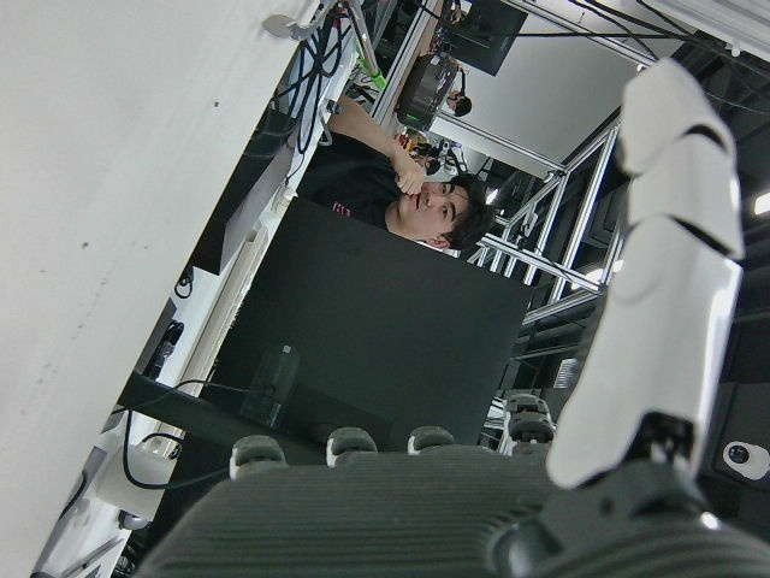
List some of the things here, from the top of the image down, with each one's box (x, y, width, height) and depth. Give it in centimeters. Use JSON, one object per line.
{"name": "metal clamp", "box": [262, 0, 74, 41], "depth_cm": 42.9}
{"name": "black computer monitor", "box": [213, 199, 318, 251], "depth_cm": 64.8}

